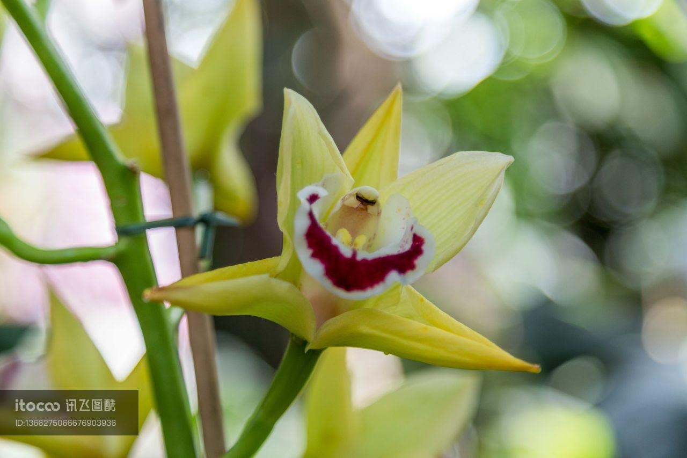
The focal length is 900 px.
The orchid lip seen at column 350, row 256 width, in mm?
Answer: 29 mm.
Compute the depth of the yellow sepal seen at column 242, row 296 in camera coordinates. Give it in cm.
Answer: 18 cm.
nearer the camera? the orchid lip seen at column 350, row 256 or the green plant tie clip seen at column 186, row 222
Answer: The orchid lip.
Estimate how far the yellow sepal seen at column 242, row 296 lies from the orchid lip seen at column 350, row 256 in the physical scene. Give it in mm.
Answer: 26 mm.
